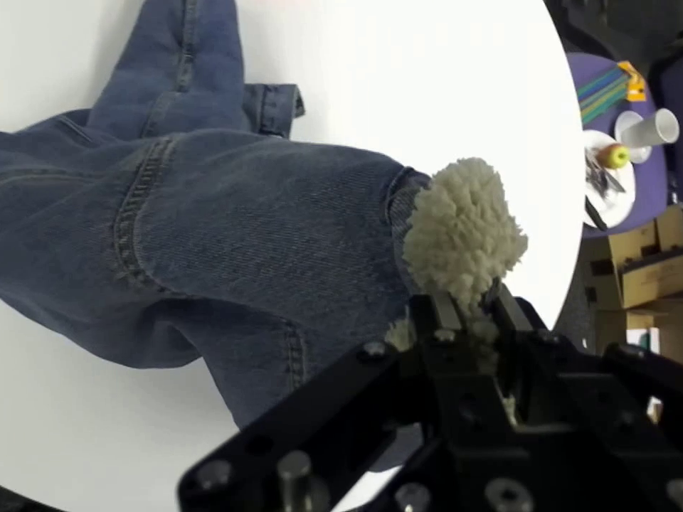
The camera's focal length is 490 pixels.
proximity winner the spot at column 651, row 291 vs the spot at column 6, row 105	the spot at column 6, row 105
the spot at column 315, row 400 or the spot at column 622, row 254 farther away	the spot at column 622, row 254
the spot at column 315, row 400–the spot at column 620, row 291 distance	6 feet
